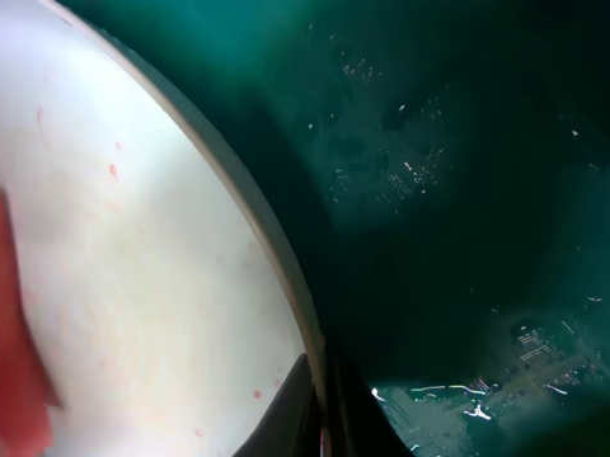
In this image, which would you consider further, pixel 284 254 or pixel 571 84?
pixel 284 254

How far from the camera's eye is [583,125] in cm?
6.4

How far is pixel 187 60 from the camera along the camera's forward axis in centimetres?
8.6

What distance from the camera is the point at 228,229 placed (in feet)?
0.303

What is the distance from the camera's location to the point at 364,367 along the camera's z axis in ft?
0.310

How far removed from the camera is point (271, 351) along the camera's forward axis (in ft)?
0.324

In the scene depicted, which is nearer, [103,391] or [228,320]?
[228,320]

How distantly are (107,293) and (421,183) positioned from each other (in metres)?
0.089

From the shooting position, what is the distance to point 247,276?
95 mm

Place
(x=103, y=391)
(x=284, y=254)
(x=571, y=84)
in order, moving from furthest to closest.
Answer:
(x=103, y=391) → (x=284, y=254) → (x=571, y=84)

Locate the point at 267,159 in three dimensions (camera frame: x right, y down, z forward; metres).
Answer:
(-0.008, -0.014, 0.086)

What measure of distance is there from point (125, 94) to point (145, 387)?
81 mm

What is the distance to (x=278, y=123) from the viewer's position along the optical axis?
0.272 ft

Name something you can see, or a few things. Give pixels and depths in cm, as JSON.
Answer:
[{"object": "plate", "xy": [150, 254], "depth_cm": 10.4}]

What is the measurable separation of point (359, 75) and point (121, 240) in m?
0.072

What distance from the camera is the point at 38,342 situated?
13.4 centimetres

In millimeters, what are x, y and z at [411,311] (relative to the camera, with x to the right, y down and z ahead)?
(22, 17, 86)
